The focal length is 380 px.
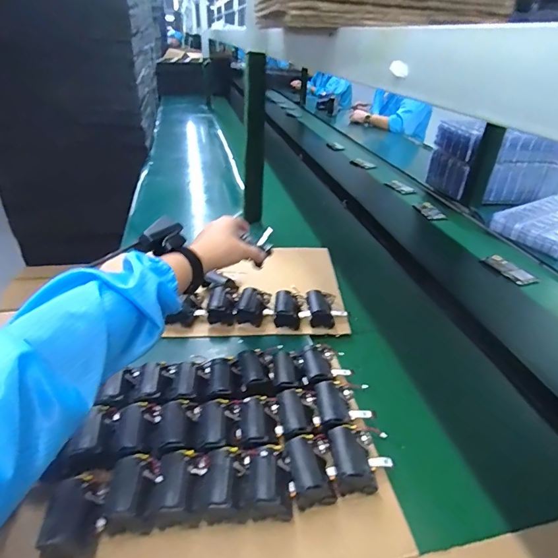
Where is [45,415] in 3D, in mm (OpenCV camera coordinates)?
(-185, 108, 305)

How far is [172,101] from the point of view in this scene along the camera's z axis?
2625mm

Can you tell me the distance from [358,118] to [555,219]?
1448mm

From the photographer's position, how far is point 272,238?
1.144 meters

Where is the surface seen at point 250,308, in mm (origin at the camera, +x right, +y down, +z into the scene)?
(-50, 51, 674)

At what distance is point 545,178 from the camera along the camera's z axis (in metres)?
1.245

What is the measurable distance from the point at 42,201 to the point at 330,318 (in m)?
1.614

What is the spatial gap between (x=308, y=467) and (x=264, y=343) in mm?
265

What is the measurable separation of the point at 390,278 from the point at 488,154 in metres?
0.575

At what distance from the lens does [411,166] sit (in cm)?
226.0

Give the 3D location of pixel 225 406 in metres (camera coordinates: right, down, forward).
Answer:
(-0.070, 0.166, 0.499)

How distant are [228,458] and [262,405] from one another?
8.2 cm

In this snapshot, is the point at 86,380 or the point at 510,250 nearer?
the point at 86,380

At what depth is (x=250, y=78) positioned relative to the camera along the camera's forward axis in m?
0.833

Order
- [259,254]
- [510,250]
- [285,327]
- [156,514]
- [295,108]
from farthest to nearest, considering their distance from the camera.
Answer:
1. [295,108]
2. [510,250]
3. [285,327]
4. [259,254]
5. [156,514]

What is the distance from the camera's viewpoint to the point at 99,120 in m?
1.628

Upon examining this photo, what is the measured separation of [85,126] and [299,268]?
1.295m

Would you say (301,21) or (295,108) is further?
(295,108)

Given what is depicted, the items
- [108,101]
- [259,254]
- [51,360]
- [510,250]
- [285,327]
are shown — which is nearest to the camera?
[51,360]

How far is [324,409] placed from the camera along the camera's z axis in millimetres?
495

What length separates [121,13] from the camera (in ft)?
4.211

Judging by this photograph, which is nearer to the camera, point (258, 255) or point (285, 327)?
point (258, 255)

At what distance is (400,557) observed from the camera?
0.389 meters
